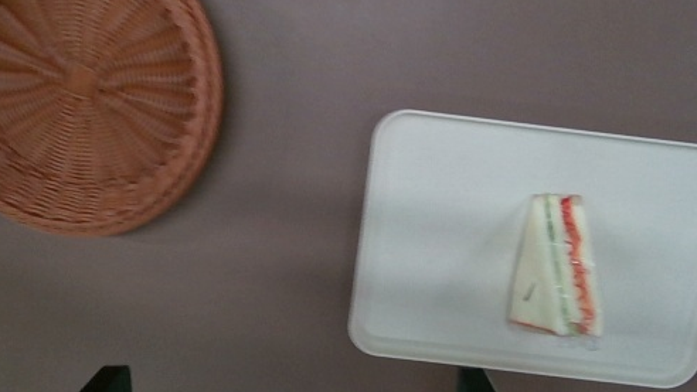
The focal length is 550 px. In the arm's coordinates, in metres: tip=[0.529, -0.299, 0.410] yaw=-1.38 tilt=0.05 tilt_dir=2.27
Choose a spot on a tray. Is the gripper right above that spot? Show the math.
Tray: pixel (449, 218)
Going straight down, the gripper lands at: (342, 173)
Error right in the picture ≈ 0.111 m
Error up in the picture ≈ -0.048 m
Picture right, in the arm's axes = (cos(yaw), sin(yaw)) = (cos(-1.38), sin(-1.38)) = (0.190, -0.982)
Picture up, in the arm's axes = (-sin(yaw), cos(yaw)) = (0.982, 0.190)
Move = error right * picture right + error up * picture up = 0.111 * (0.190, -0.982) + (-0.048) * (0.982, 0.190) = (-0.026, -0.118) m
Target = tip + move = (0.529, -0.299) + (-0.026, -0.118) = (0.503, -0.417) m
Distance to move = sqrt((-0.026)^2 + (-0.118)^2) = 0.121 m
Lined up (within 0.02 m)? 0.121 >= 0.02, so no
